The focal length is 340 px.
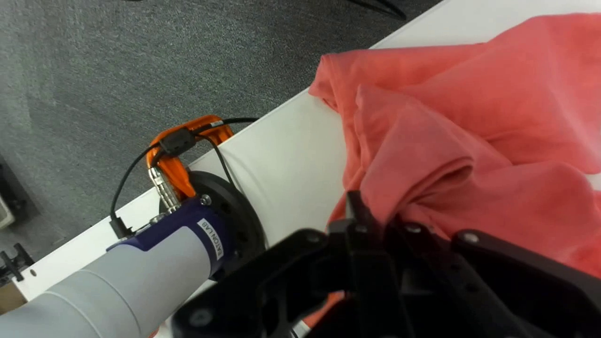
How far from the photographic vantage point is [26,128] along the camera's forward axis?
204.3 centimetres

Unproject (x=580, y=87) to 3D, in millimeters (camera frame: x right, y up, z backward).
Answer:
(188, 56, -234)

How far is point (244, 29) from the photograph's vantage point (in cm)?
119.8

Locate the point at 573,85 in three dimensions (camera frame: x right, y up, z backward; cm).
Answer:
(18.3, 5.7, -23.3)

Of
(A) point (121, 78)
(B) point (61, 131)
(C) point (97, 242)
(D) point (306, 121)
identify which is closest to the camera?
(D) point (306, 121)

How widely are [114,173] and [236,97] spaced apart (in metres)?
0.975

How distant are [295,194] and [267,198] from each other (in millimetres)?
39

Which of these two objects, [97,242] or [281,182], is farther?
[97,242]

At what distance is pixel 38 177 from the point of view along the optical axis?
7.270 ft

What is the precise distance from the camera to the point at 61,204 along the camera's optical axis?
2.232 metres

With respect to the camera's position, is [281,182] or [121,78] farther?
[121,78]

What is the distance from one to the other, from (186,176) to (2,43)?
2.078 m

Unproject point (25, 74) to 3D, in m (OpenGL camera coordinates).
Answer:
(-1.472, 0.504, -1.837)

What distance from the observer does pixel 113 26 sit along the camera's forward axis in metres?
1.456

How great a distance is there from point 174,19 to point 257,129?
115.0 centimetres

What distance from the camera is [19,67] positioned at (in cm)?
182.8

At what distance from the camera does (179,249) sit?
37.5 centimetres

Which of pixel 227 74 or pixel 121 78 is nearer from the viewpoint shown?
pixel 227 74

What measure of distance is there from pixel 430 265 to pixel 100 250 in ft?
2.189

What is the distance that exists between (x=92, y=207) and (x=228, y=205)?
6.707 feet

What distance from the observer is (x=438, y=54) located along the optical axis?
0.806 feet

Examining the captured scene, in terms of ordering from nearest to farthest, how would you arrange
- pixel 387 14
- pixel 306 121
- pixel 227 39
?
1. pixel 306 121
2. pixel 387 14
3. pixel 227 39

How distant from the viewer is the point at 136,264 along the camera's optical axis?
0.336m
